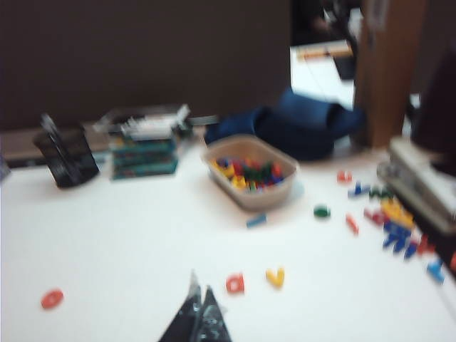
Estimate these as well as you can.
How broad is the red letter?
I'd estimate 2.3 centimetres.
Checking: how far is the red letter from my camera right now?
Its depth is about 38.1 centimetres.
